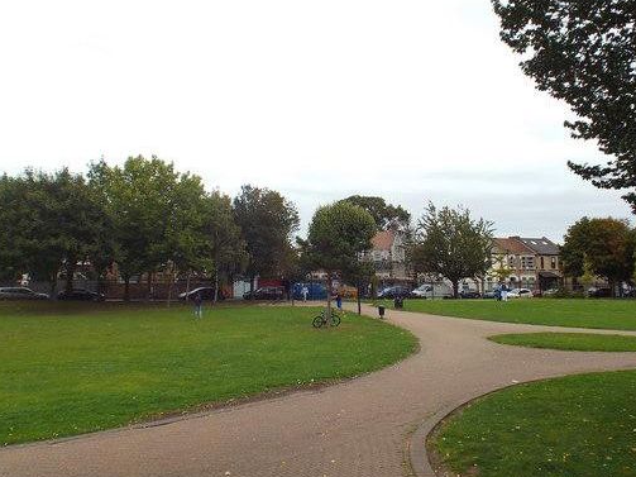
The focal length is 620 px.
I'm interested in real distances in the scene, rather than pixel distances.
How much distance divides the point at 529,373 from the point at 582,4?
30.3 ft

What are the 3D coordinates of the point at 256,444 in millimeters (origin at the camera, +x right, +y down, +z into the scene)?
(-856, 2841, 8523)

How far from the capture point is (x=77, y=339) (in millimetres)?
22803

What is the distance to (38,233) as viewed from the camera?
38.9 m

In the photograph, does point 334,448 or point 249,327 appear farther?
point 249,327

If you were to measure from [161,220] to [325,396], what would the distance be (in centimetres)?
3374

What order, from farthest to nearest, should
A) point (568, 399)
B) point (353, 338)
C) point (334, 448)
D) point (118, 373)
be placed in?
point (353, 338) → point (118, 373) → point (568, 399) → point (334, 448)

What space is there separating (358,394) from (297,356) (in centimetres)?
528

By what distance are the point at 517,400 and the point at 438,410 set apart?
4.81 feet

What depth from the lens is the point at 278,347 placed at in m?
19.6

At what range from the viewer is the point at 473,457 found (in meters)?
7.40

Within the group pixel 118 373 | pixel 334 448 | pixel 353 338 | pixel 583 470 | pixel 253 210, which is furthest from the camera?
pixel 253 210

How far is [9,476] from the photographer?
716 cm

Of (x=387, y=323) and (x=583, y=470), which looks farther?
(x=387, y=323)

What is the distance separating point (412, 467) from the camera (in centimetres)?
729

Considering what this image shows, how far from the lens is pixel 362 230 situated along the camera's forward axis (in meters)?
35.3

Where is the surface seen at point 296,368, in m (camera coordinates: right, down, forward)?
(-0.53, 3.17, 15.07)

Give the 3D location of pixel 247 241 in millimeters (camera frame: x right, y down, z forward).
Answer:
(-6711, 242, 58492)

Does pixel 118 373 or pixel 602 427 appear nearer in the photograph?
pixel 602 427

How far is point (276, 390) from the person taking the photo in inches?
496

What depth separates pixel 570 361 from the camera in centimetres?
1683

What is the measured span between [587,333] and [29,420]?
67.5 feet

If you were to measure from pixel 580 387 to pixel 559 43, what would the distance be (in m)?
6.89
